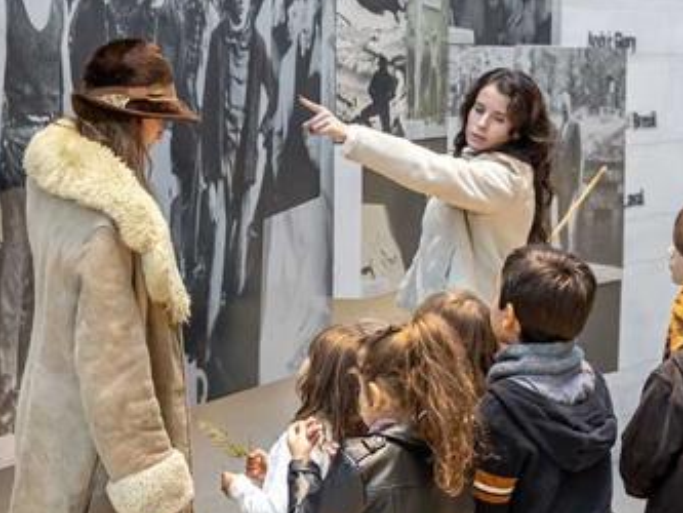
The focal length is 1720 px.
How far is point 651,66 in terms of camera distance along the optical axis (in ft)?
24.9

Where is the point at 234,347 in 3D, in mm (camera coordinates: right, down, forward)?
(-318, 272, 5105)

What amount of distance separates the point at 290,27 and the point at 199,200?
650 mm

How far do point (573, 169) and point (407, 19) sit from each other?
139 cm

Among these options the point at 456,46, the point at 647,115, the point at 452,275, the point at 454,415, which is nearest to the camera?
the point at 454,415

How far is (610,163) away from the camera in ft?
23.0

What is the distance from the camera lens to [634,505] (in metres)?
7.42

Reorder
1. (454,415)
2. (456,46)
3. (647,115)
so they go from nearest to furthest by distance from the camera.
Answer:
1. (454,415)
2. (456,46)
3. (647,115)

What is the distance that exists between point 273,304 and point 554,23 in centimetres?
211

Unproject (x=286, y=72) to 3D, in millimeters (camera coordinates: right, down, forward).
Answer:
(-166, -549, 5162)

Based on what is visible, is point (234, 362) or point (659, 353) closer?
point (234, 362)

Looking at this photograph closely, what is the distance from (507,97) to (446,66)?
131 cm

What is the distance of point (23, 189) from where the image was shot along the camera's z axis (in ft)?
13.8

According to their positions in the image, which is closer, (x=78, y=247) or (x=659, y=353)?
(x=78, y=247)

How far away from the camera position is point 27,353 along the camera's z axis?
413cm

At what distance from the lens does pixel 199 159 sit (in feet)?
15.9

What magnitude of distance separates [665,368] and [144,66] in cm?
138

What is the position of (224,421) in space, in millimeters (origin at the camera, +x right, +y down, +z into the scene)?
(-368, 520, 5389)

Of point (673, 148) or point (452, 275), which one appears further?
point (673, 148)

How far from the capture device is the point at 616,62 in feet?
23.0

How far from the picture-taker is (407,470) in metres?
3.41

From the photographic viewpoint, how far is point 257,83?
5035mm

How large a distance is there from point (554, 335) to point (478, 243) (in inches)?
38.9
